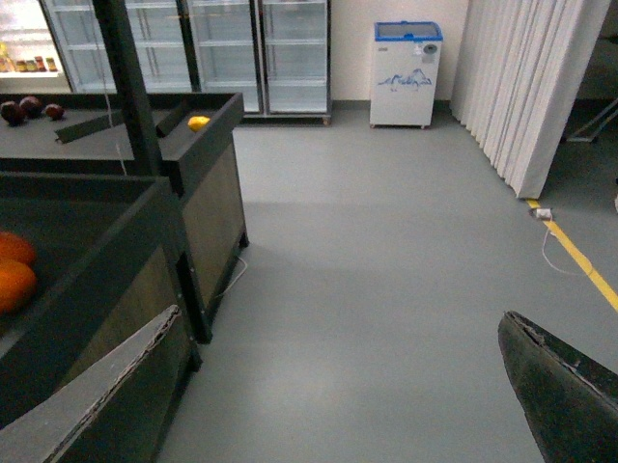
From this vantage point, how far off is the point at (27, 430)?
Roughly 0.061 meters from the viewpoint.
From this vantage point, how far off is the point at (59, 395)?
Roughly 0.067 meters from the viewpoint.
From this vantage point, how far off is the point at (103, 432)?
Roughly 0.068 meters from the viewpoint.
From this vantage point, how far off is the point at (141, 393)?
Roughly 0.079 meters from the viewpoint.
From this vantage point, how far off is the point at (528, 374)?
Roughly 0.088 meters from the viewpoint.
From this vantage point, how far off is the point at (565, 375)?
Roughly 0.077 meters from the viewpoint.
